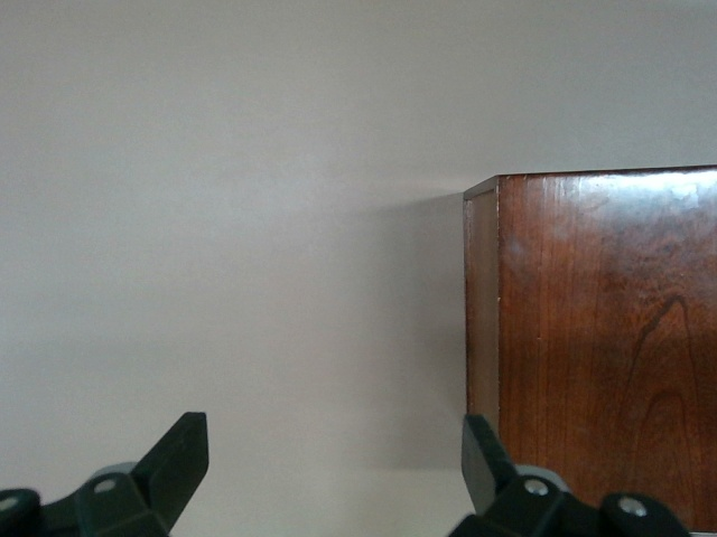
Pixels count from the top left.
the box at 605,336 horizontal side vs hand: right
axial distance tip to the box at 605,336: 23.2 cm
